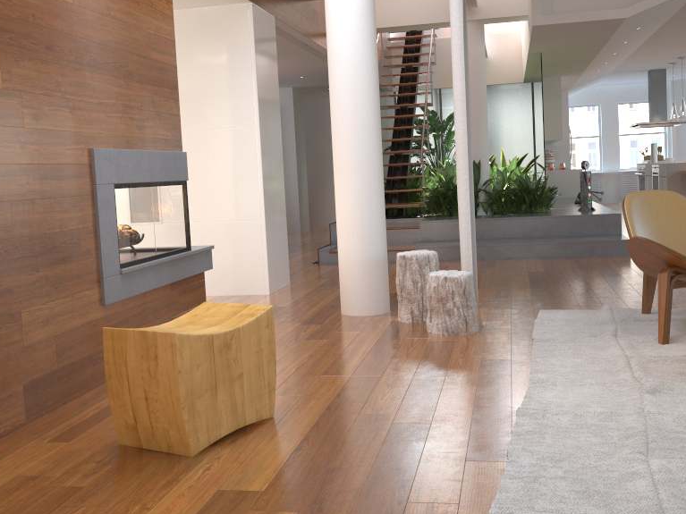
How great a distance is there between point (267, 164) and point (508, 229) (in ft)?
10.4

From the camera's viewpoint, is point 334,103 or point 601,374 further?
point 334,103

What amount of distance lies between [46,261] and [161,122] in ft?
4.46

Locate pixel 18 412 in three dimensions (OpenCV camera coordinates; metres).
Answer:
(-1.25, 0.60, 3.11)

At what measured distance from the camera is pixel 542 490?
88.4 inches

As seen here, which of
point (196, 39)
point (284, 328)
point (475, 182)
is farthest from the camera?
point (475, 182)

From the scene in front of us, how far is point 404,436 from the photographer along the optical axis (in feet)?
9.09

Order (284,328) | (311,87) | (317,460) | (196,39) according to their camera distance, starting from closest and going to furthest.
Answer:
(317,460), (284,328), (196,39), (311,87)

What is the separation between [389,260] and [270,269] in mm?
2041

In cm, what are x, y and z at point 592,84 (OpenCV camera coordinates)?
(499, -345, 1568)

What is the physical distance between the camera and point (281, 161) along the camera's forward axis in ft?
22.0

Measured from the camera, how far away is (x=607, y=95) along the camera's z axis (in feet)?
55.4

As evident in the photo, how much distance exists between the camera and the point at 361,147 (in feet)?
16.5

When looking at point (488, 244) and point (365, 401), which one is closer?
point (365, 401)

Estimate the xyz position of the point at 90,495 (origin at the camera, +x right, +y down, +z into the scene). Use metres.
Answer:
(-0.75, 0.71, 2.41)

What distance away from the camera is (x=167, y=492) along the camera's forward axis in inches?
94.5

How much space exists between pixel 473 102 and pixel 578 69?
3282 mm

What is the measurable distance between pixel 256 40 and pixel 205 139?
87 cm

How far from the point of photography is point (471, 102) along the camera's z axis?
8.93 meters

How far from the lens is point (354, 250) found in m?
5.10

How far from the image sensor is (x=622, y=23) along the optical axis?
25.4 ft

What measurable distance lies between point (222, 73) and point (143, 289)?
2.60 meters

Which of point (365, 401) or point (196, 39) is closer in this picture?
point (365, 401)
